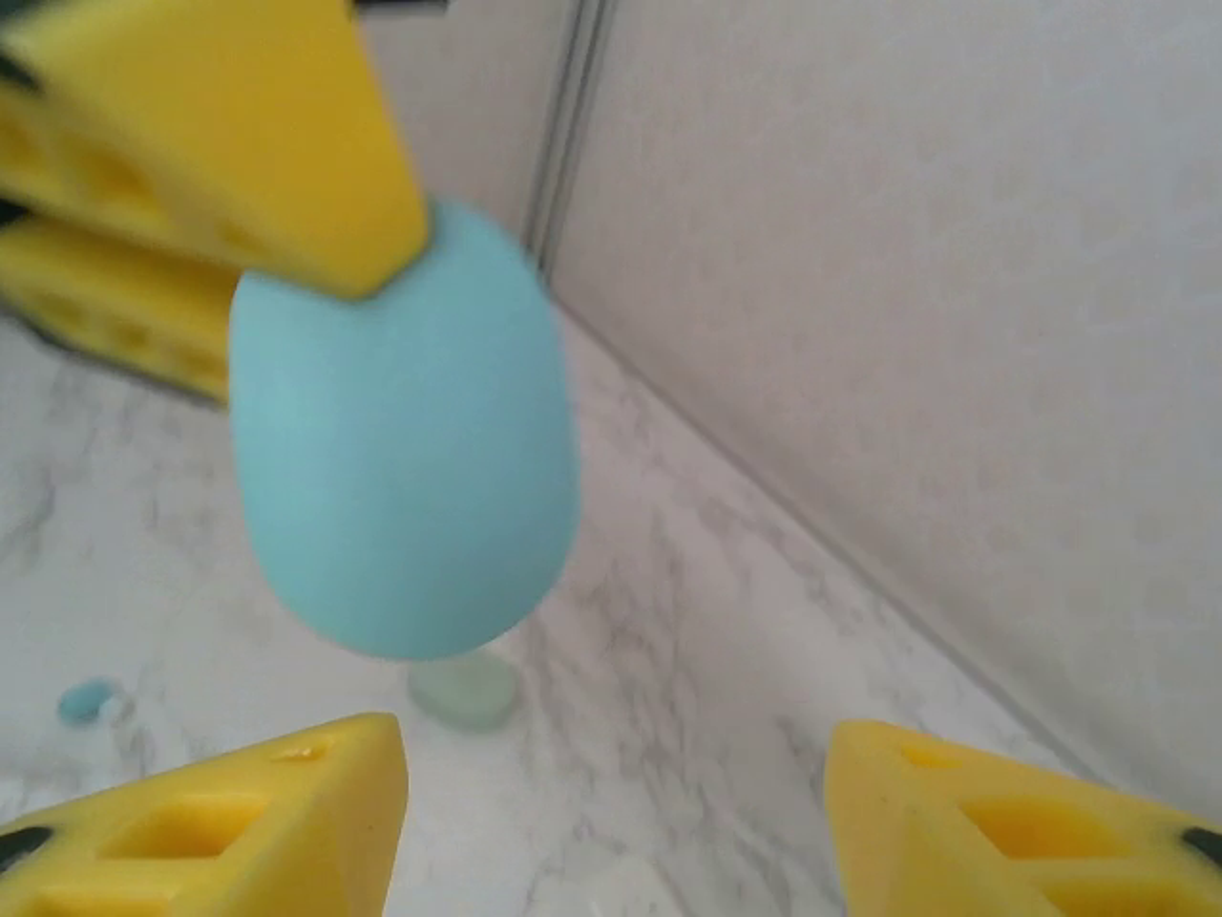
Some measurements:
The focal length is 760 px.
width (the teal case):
3.9 cm
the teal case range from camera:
8.6 cm
